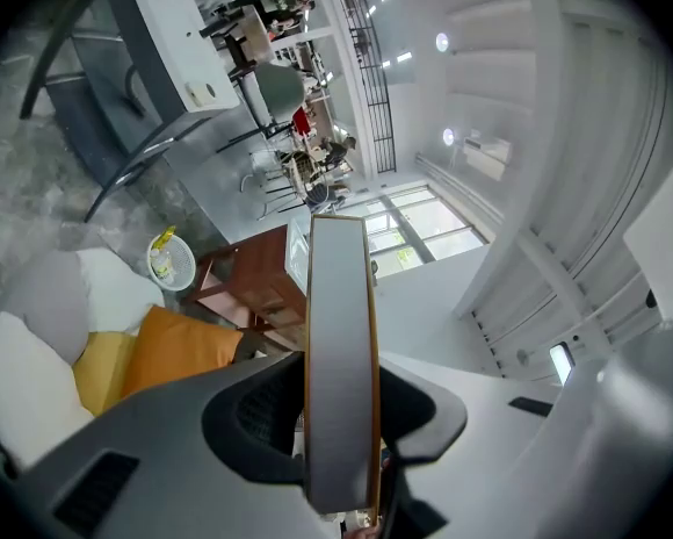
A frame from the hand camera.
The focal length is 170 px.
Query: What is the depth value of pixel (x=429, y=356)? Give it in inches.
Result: 104.8
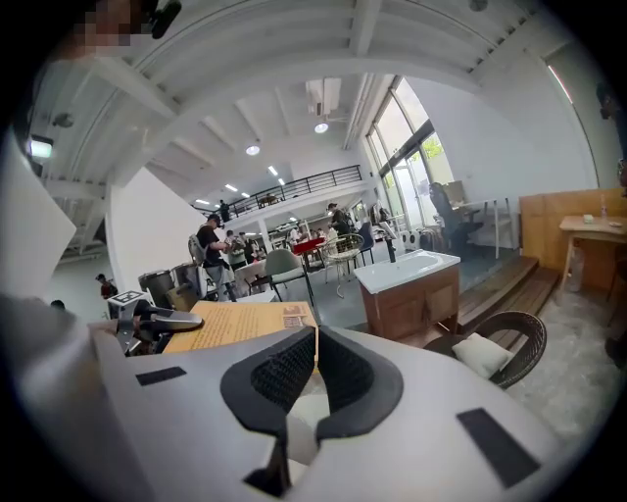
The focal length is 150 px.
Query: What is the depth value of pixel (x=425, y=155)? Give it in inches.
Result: 114.2
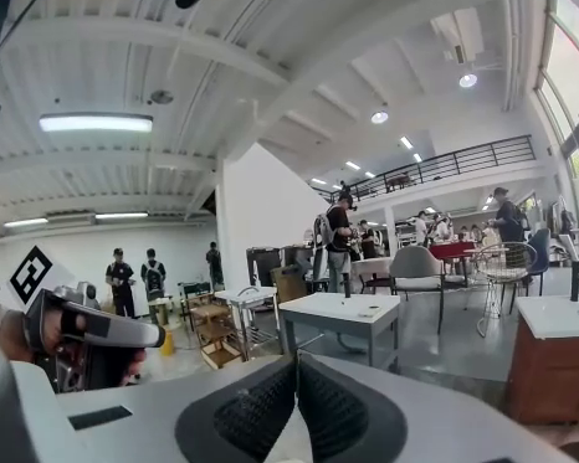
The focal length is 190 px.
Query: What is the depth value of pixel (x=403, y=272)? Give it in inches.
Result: 56.4
